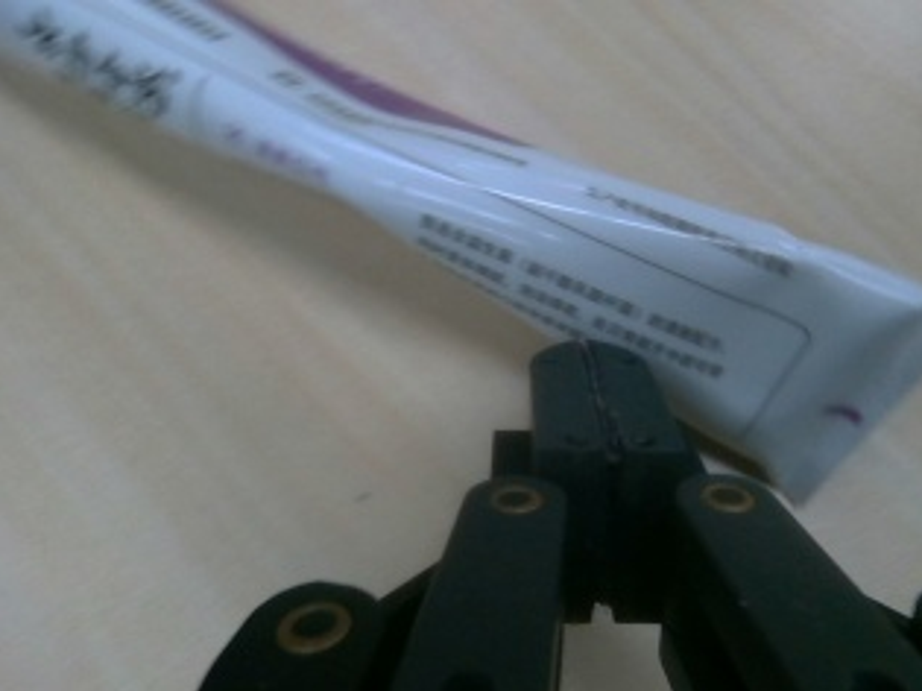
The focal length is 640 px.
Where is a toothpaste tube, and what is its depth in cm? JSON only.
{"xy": [788, 335], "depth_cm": 9.0}
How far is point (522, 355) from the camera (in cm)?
13.0
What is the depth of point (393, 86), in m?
0.142
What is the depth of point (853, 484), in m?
0.125
